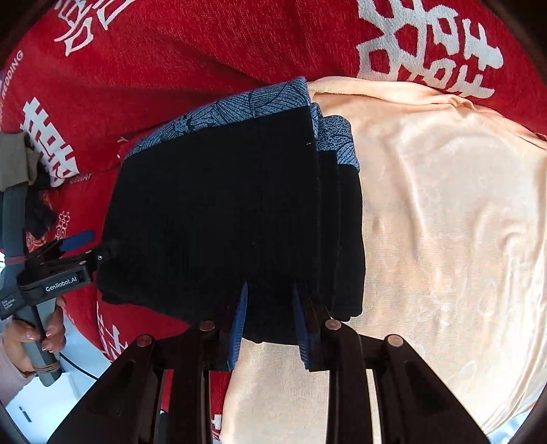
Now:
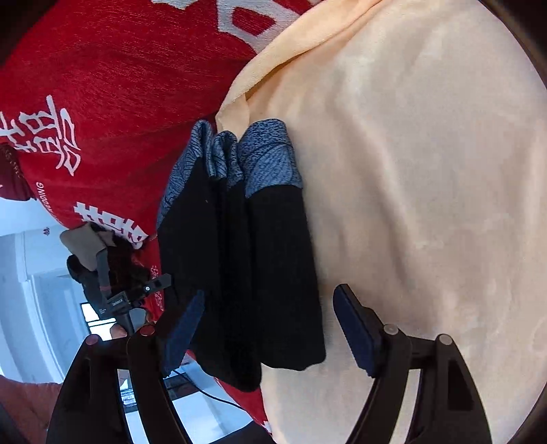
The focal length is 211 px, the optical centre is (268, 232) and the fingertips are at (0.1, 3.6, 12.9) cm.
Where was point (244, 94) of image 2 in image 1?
[320, 92]
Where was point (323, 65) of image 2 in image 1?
[387, 114]
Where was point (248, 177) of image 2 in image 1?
[337, 150]
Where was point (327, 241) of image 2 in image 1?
[365, 222]
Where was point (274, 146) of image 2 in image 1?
[351, 143]
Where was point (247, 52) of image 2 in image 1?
[353, 71]
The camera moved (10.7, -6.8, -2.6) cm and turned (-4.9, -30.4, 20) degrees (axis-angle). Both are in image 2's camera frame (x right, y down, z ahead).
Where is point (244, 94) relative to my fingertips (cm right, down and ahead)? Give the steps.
Same point in image 1: (320, 92)
Lens distortion: large, but it has little effect on this depth
Without the rotation = (320, 92) rotated by (4.9, 30.4, -20) degrees = (396, -15)
Disparity in x = 396 - 244 = 152 px
Pixels from centre = 396 - 268 = 128 px
Depth = (focal length * move right - pixels from centre * move ahead) / disparity = (211 * 10.7 - 128 * (-2.6)) / 152 = (2257.7 - (-332.8)) / 152 = 2590.5 / 152 = 17.0 cm
Right of the camera ~ -2.2 cm
Down from the camera ~ -13.2 cm
Offset = (right, down, depth) - fingertips = (-2.2, -13.2, 17.0) - (0.1, 3.6, 12.9) = (-2.3, -16.8, 4.1) cm
Between the fingers? no
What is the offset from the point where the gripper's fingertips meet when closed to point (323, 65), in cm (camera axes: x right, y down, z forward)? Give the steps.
Same point in image 1: (387, 114)
Lens distortion: too large to triangulate
Depth by eye ~ 11.0 cm
Right of the camera ~ 3.9 cm
Down from the camera ~ -11.8 cm
Offset = (right, down, depth) - fingertips = (3.9, -11.8, 11.0) - (0.1, 3.6, 12.9) = (3.8, -15.4, -1.9) cm
Between the fingers? no
